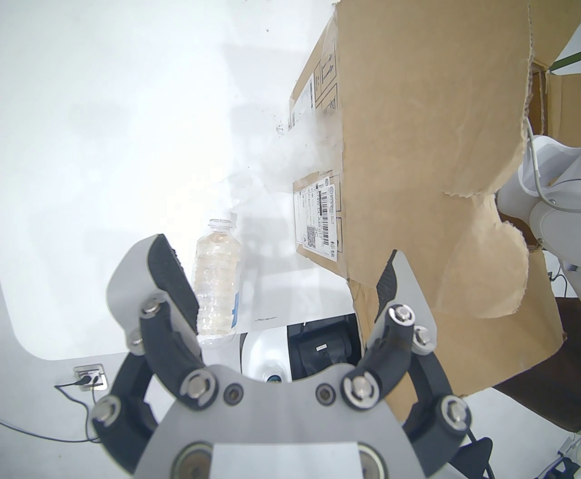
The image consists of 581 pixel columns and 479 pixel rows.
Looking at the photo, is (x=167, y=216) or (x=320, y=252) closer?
(x=320, y=252)

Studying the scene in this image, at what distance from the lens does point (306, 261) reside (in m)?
0.408

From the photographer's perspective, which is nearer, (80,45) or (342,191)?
(342,191)

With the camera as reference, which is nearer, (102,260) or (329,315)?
(102,260)

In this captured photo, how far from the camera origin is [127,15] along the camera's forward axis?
310 mm

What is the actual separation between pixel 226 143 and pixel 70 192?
257 mm

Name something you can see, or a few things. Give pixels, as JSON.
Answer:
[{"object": "clear plastic bottle", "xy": [217, 281]}]

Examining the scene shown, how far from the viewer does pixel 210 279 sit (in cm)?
33.3

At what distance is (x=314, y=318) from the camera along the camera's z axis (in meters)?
0.414

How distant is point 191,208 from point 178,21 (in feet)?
1.009

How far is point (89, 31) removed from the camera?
0.300 meters

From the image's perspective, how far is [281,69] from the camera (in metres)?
0.372

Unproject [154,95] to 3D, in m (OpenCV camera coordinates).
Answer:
(-0.205, -0.235, 0.333)

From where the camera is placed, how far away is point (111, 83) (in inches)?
12.51

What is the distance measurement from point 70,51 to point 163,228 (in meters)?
0.316

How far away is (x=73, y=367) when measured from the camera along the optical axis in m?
0.859

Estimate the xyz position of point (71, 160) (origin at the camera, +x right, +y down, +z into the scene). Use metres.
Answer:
(-0.328, -0.126, 0.316)

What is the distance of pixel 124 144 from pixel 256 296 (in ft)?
1.081
